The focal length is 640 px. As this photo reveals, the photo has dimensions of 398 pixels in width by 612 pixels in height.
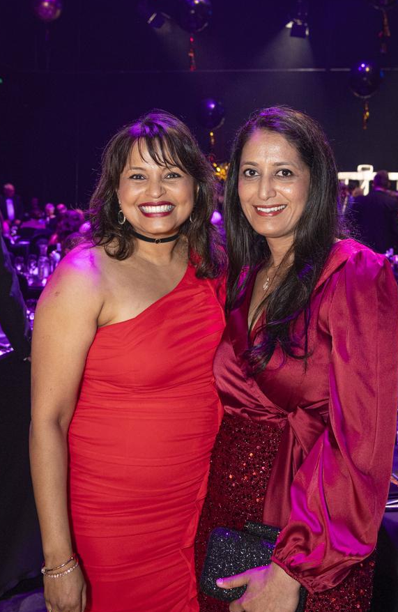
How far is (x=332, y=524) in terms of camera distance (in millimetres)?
1300

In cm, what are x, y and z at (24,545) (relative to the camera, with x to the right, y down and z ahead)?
(-76, 104, 279)

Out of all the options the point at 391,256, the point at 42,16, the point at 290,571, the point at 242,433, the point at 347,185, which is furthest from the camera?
the point at 347,185

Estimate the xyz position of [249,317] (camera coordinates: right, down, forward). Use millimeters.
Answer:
(133, 31, 1702)

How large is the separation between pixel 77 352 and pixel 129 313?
0.19 meters

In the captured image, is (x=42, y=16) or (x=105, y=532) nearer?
(x=105, y=532)

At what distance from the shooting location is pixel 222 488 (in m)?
1.63

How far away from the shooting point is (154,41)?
13.1 meters

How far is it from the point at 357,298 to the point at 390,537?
0.72 metres

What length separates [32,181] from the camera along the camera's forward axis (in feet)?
46.0

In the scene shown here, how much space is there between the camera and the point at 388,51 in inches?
489

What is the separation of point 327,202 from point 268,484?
72 cm

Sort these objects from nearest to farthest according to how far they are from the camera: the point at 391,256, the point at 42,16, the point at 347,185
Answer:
the point at 391,256 < the point at 42,16 < the point at 347,185

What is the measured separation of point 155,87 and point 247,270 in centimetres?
1216

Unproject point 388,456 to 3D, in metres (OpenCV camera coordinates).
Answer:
(0.39, 0.31, 1.34)

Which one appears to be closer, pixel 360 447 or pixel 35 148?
pixel 360 447

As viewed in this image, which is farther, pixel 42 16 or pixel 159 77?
pixel 159 77

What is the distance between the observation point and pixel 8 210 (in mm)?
10670

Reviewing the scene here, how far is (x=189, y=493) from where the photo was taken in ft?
5.86

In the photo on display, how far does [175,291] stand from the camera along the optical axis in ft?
6.01

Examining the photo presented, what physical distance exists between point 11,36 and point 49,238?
690 centimetres

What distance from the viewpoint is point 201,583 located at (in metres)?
1.43

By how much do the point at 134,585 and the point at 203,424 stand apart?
0.47 metres
